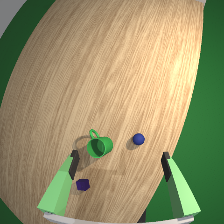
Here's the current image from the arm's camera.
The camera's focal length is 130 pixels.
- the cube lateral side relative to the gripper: left
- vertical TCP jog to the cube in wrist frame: down: 358 millimeters
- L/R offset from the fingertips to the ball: right: 59 millimeters
